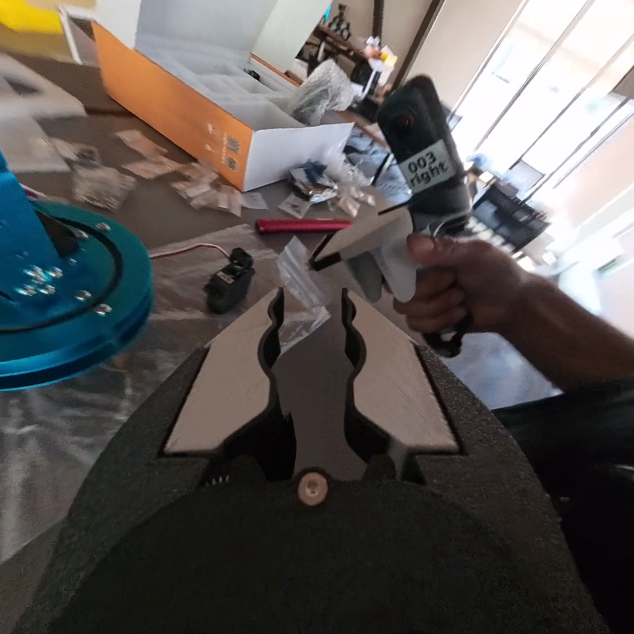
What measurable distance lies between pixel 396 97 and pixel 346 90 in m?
0.397

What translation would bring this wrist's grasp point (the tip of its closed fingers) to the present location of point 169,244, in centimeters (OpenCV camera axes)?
(-16.1, -6.5, 13.9)

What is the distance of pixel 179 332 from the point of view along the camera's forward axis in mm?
235

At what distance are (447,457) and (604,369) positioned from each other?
0.260 meters

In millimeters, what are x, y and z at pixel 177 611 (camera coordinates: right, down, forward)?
(-20, 42, 38)

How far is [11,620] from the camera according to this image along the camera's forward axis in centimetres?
12.3

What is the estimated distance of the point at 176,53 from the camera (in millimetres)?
454

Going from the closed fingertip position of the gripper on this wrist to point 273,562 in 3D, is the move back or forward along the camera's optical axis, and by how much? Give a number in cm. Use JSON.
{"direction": "back", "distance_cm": 11.0}

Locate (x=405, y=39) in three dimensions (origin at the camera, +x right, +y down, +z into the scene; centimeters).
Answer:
(157.1, -491.2, 471.4)

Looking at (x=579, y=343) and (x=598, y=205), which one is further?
(x=598, y=205)

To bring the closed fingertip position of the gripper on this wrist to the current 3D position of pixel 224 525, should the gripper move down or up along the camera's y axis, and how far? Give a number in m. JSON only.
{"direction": "down", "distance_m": 0.051}

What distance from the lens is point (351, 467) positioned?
0.223 m

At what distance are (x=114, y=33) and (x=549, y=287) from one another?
0.605m

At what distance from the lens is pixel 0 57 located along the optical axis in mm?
352

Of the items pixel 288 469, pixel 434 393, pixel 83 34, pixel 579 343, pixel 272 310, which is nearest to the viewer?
pixel 434 393

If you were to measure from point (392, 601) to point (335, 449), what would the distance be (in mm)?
201

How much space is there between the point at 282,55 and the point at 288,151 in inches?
12.66

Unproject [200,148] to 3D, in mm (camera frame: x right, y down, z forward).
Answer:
(-171, -248, 392)

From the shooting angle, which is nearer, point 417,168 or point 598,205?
point 417,168

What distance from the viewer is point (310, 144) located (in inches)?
18.54

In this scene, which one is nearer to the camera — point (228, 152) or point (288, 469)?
point (288, 469)

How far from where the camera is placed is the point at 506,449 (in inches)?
2.46

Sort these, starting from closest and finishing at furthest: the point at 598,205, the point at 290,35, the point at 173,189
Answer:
the point at 173,189 → the point at 290,35 → the point at 598,205

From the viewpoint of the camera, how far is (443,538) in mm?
45

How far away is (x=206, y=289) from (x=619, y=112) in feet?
20.660

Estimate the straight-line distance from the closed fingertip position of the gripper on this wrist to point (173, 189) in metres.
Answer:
0.312

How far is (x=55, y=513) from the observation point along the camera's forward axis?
0.147 metres
